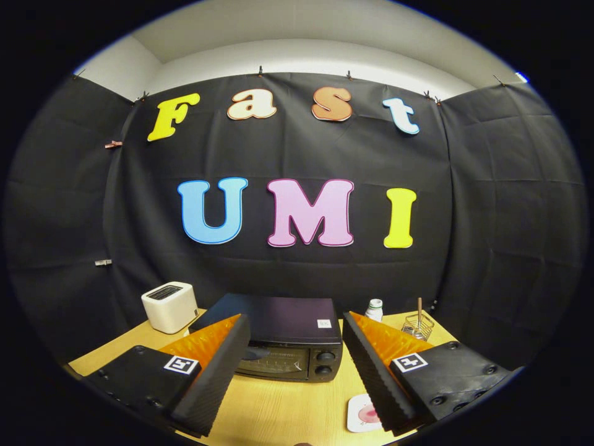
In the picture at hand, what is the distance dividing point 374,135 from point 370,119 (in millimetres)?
121

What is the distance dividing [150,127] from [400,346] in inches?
54.52

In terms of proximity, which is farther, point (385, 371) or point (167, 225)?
point (167, 225)

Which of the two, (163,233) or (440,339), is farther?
(163,233)

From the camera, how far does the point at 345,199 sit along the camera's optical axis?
851 mm

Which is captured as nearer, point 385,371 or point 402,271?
point 385,371

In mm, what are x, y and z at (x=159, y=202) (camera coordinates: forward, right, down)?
(817, -662, -119)

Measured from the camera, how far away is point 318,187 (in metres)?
0.849

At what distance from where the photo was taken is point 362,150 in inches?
33.98

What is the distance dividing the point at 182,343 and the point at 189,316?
0.691 m

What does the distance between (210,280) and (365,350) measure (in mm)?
875

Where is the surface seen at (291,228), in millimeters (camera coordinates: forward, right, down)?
(840, -25, 25)

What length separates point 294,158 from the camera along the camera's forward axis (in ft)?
2.781

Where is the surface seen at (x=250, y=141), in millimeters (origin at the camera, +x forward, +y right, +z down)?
(844, -210, -429)

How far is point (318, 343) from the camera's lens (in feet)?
1.047

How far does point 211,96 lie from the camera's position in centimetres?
84.2

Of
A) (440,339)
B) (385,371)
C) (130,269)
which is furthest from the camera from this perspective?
(130,269)

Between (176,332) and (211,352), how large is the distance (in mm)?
678

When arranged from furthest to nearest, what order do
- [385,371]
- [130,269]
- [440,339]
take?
[130,269] → [440,339] → [385,371]

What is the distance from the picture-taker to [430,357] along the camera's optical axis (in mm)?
56

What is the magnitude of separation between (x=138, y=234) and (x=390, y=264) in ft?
4.079

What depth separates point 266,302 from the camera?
51.3cm

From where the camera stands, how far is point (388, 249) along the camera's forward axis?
859mm
